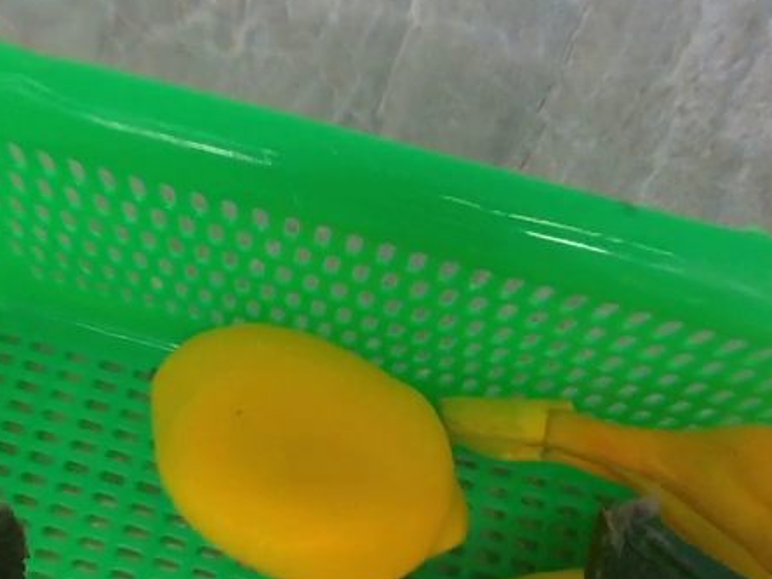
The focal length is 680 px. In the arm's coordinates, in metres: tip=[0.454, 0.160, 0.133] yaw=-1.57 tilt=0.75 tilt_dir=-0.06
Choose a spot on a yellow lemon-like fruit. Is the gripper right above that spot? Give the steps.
Yellow lemon-like fruit: at (303, 459)
Going straight down, the gripper lands at: (289, 526)
Offset right in the picture: about 0.003 m
Offset up in the picture: about 0.015 m
Picture right, in the arm's axes = (cos(yaw), sin(yaw)) = (cos(-1.57), sin(-1.57)) = (0.001, -1.000)
Picture up, in the arm's axes = (-sin(yaw), cos(yaw)) = (1.000, 0.001)
Move = offset right * picture right + offset up * picture up = 0.003 * (0.001, -1.000) + 0.015 * (1.000, 0.001) = (0.015, -0.003) m
Target = tip + move = (0.454, 0.160) + (0.015, -0.003) = (0.469, 0.157) m
Distance to move = sqrt(0.015^2 + (-0.003)^2) = 0.015 m
Lined up (within 0.02 m)? 0.015 < 0.02, so yes
